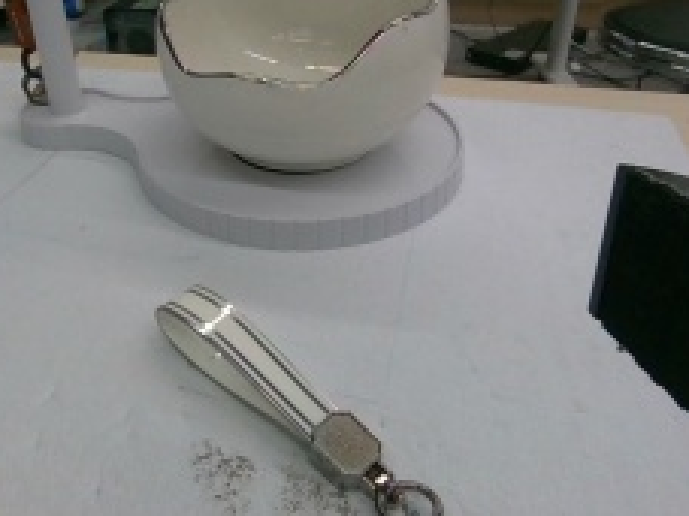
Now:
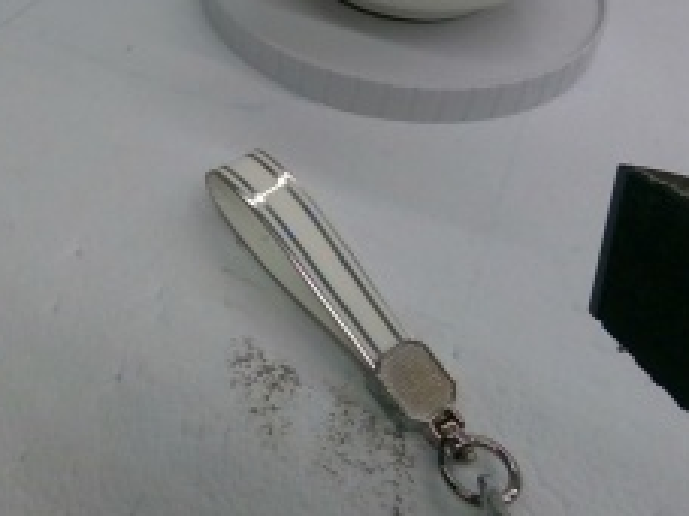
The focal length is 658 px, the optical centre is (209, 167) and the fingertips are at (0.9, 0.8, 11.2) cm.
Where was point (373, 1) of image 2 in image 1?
[277, 160]
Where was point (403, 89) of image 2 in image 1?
[309, 223]
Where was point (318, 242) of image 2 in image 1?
[253, 348]
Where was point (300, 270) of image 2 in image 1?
[243, 373]
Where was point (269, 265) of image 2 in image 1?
[218, 378]
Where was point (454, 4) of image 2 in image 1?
[339, 153]
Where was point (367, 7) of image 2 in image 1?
[274, 167]
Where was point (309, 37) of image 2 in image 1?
[230, 196]
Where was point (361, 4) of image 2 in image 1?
[269, 165]
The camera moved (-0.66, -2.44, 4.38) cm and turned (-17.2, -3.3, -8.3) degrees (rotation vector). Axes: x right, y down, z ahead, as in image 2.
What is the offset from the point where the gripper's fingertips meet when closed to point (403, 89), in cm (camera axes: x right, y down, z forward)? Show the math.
Match in image 1: (309, 223)
Lens distortion: small
With the camera's turn undone = (309, 223) rotated by (17.2, 3.3, 8.3) degrees = (356, 41)
Shift in y = 41 - 89 = -48 px
Pixels from centre = 41 - 167 = -126 px
Depth = (focal length * move down - pixels from centre * move ahead) / shift = (658 * (-2.44) - (-126) * 4.38) / (-48) = (-1605.52 - (-551.88)) / (-48) = -1053.64 / (-48) = 22.0 cm
Right of the camera = (x - centre x) * depth / focal length = (403 - 209) * 22.0 / 658 = 6.5 cm
Down from the camera = (y - centre y) * depth / focal length = (89 - 167) * 22.0 / 658 = -2.6 cm
From the fingertips = (right, down, depth) - fingertips = (6.5, -2.6, 22.0) - (0.9, 0.8, 11.2) = (5.6, -3.4, 10.8) cm
Would the fingertips close on that exact spot? no
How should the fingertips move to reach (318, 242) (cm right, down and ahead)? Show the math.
Match in image 1: (253, 348)
Lens distortion: small
With the camera's turn undone = (253, 348) rotated by (17.2, 3.3, 8.3) degrees = (277, 154)
Shift in y = 154 - 242 = -88 px
Pixels from centre = 154 - 167 = -13 px
Depth = (focal length * move down - pixels from centre * move ahead) / shift = (658 * (-2.44) - (-13) * 4.38) / (-88) = (-1605.52 - (-56.94)) / (-88) = -1548.58 / (-88) = 17.6 cm
Right of the camera = (x - centre x) * depth / focal length = (318 - 209) * 17.6 / 658 = 2.9 cm
Down from the camera = (y - centre y) * depth / focal length = (242 - 167) * 17.6 / 658 = 2.0 cm
From the fingertips = (right, down, depth) - fingertips = (2.9, 2.0, 17.6) - (0.9, 0.8, 11.2) = (2.0, 1.2, 6.4) cm
Would the fingertips close on that exact spot? no
